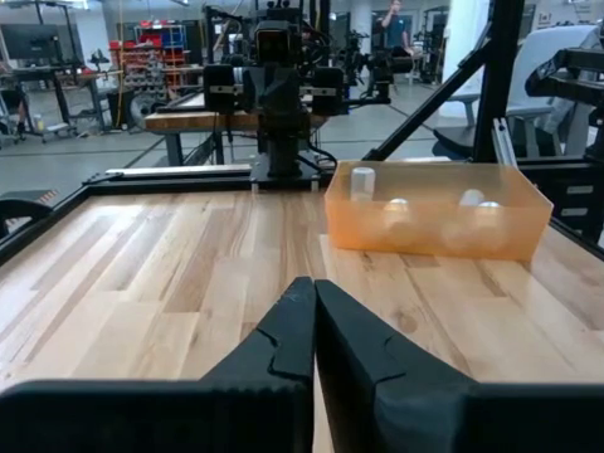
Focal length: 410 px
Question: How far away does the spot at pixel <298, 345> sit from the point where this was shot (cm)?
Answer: Looks like 7.0cm.

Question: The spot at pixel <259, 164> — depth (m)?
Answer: Somewhere near 0.790m.

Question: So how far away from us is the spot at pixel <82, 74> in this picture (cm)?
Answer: Maybe 458.9cm.

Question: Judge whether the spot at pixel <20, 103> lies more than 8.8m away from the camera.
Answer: no

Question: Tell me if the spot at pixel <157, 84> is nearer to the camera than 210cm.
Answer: no

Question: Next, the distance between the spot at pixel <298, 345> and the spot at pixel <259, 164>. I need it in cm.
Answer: Around 73.8cm.

